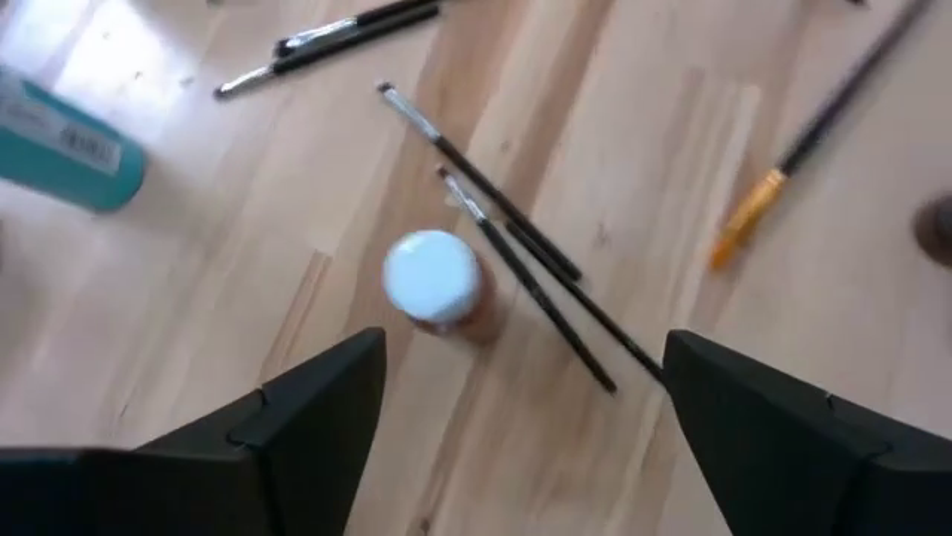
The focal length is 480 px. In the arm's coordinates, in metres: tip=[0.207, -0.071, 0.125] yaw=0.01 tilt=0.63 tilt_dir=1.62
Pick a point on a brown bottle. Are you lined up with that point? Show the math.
Brown bottle: pixel (435, 283)
Going straight down, the gripper lands at: (508, 385)
Error right in the picture ≈ -0.024 m
Error up in the picture ≈ 0.024 m
Picture right, in the arm's axes = (cos(yaw), sin(yaw)) = (cos(0.01), sin(0.01)) = (1.000, 0.010)
Picture up, in the arm's axes = (-sin(yaw), cos(yaw)) = (-0.010, 1.000)
Move = error right · picture right + error up · picture up = -0.024 · (1.000, 0.010) + 0.024 · (-0.010, 1.000) = (-0.024, 0.024) m
Goal = tip + move = (0.207, -0.071) + (-0.024, 0.024) = (0.183, -0.047) m
Length of the move = √((-0.024)² + 0.024²) = 0.034 m
Lined up (within 0.02 m)? 0.034 ≥ 0.02, so no
